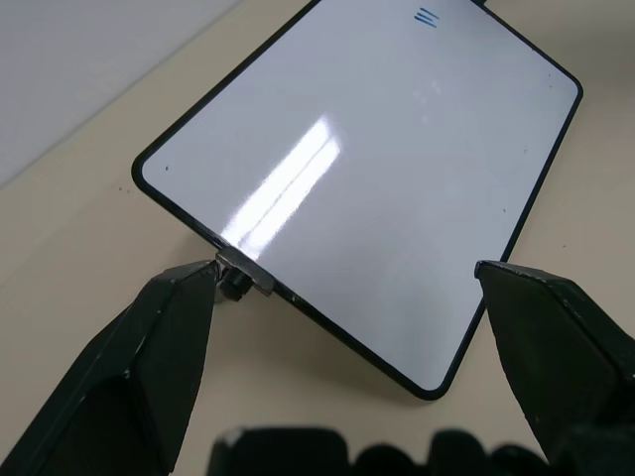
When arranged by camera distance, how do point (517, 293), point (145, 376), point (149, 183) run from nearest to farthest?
point (145, 376) < point (517, 293) < point (149, 183)

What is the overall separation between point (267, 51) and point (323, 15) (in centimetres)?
4.2

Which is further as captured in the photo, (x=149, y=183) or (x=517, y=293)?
(x=149, y=183)

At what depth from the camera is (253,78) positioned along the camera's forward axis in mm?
177

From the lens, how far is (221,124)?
167 mm

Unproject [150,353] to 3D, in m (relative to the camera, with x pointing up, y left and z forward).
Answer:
(-0.019, 0.027, 0.063)

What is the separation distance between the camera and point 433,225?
0.188 metres

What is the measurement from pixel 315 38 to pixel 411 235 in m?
0.110

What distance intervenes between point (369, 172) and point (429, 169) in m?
0.034

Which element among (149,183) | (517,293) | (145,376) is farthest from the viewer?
(149,183)

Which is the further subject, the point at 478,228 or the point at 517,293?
the point at 478,228

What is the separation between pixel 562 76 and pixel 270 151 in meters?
0.212

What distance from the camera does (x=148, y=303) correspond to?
70 millimetres

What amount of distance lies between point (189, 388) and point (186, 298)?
0.018 meters

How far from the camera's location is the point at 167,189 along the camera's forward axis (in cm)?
15.2

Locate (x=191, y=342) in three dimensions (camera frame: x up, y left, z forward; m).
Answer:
(-0.021, 0.026, 0.081)

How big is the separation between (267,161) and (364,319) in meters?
0.080

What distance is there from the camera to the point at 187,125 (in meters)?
0.162

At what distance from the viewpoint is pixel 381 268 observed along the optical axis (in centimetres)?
17.4

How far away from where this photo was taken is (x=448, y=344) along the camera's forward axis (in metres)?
0.172

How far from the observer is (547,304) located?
74 millimetres

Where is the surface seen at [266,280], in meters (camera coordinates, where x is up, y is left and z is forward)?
(-0.016, 0.020, 0.155)

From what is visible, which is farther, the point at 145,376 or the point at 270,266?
the point at 270,266
